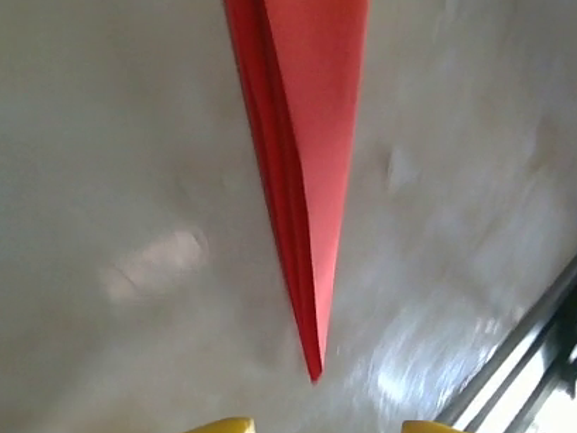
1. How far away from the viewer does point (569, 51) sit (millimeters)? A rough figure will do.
248 mm
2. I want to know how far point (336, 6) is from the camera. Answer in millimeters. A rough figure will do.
137 mm
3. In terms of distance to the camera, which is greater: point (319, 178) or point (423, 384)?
point (423, 384)
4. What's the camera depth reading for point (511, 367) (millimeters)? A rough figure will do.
254 mm
